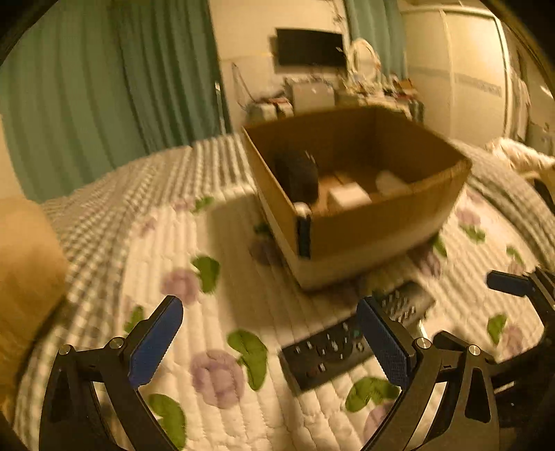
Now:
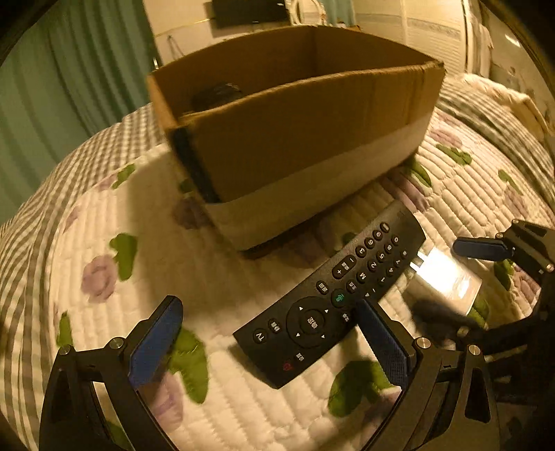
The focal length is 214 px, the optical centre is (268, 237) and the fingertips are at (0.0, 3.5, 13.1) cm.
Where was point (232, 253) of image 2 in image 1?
[294, 288]
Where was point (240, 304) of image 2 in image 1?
[295, 326]
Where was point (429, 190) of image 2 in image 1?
[444, 261]
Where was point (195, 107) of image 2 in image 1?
[279, 170]
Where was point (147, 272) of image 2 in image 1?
[227, 291]
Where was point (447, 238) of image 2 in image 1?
[452, 300]
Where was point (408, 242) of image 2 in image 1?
[418, 300]
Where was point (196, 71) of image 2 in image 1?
[279, 134]
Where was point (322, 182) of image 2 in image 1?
[371, 254]
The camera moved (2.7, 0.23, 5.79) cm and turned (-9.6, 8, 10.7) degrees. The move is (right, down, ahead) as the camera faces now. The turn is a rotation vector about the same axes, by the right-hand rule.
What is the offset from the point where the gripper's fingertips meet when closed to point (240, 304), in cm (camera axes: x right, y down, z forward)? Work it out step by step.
In image 1: (295, 326)
Lens distortion: too large to triangulate
Depth ≈ 12.2 cm
Right of the camera ≈ -1.7 cm
Down from the camera ≈ 4.0 cm
From the fingertips = (right, down, depth) - fingertips = (-1.7, 4.0, 12.2) - (0.0, 3.5, 13.1) = (-1.7, 0.5, -0.9) cm
Between the fingers? yes
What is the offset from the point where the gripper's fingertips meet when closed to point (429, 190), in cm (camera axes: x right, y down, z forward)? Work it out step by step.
In image 1: (444, 261)
Lens distortion: too large to triangulate
Depth ≈ 15.2 cm
Right of the camera ≈ 14.9 cm
Down from the camera ≈ -4.3 cm
From the fingertips = (right, down, depth) - fingertips = (14.9, -4.3, 15.2) - (0.0, 3.5, 13.1) = (14.9, -7.8, 2.1) cm
Between the fingers? no
